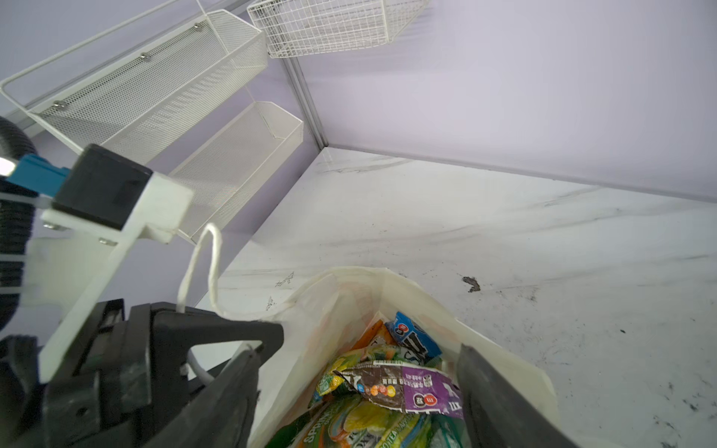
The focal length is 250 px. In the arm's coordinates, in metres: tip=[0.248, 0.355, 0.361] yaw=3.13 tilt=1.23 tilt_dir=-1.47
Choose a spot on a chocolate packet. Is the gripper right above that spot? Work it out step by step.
Chocolate packet: at (402, 386)
Spot straight below the gripper: (413, 419)
Error right in the picture: about -0.005 m
Error up in the picture: about 0.021 m
Picture right, in the arm's axes = (cos(yaw), sin(yaw)) = (cos(3.13), sin(3.13)) = (-1.000, 0.012)
Picture up, in the arm's axes = (-sin(yaw), cos(yaw)) = (-0.012, -1.000)
Move = error right * picture right + error up * picture up = -0.005 * (-1.000, 0.012) + 0.021 * (-0.012, -1.000) = (0.005, -0.021) m
Target = tip + move = (0.248, 0.355) + (0.005, -0.021) = (0.253, 0.334) m
Distance to move = sqrt(0.005^2 + (-0.021)^2) = 0.022 m
Lined up (within 0.02 m)? 0.022 >= 0.02, so no
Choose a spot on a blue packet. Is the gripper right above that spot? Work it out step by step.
Blue packet: at (409, 335)
Spot straight below the gripper: (413, 419)
Error right in the picture: about 0.003 m
Error up in the picture: about 0.081 m
Picture right, in the arm's axes = (cos(yaw), sin(yaw)) = (cos(3.13), sin(3.13)) = (-1.000, 0.012)
Picture up, in the arm's axes = (-sin(yaw), cos(yaw)) = (-0.012, -1.000)
Move = error right * picture right + error up * picture up = 0.003 * (-1.000, 0.012) + 0.081 * (-0.012, -1.000) = (-0.004, -0.081) m
Target = tip + move = (0.248, 0.355) + (-0.004, -0.081) = (0.244, 0.274) m
Distance to move = sqrt((-0.004)^2 + (-0.081)^2) = 0.081 m
Lined up (within 0.02 m)? 0.081 >= 0.02, so no
